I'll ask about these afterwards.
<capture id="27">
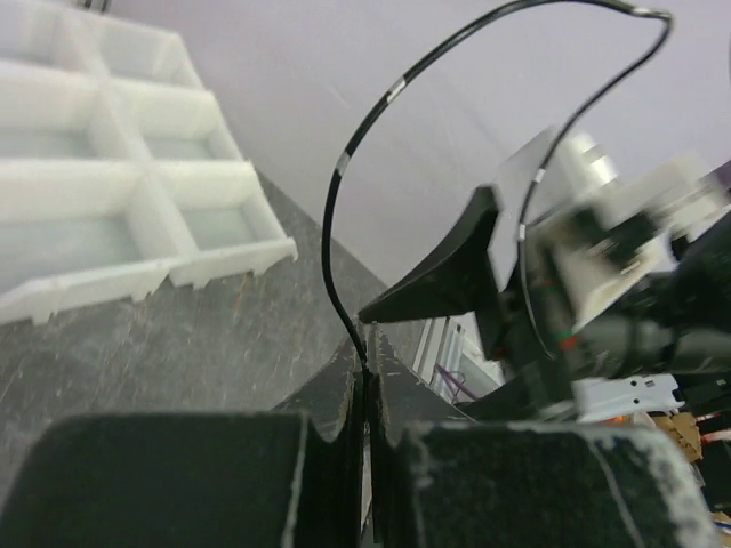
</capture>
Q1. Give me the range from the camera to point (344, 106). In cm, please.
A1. 67

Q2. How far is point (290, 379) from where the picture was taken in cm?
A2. 55

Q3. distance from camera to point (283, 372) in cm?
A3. 55

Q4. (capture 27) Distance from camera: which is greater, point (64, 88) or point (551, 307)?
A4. point (64, 88)

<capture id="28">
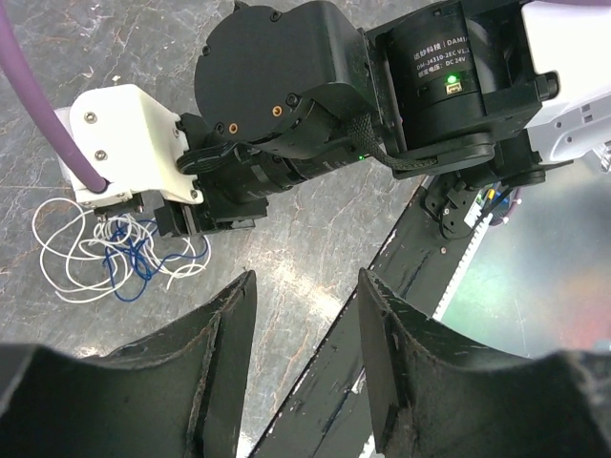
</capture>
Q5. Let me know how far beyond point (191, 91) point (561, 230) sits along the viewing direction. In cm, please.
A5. 22

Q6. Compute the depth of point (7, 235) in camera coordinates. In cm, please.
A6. 33

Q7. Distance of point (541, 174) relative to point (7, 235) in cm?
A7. 55

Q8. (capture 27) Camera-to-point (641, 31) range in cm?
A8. 52

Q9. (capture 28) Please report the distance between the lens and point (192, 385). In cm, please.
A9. 7

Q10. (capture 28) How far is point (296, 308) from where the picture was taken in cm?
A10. 43

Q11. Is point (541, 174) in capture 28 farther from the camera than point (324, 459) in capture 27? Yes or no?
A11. yes

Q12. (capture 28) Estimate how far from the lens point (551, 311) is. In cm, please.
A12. 59

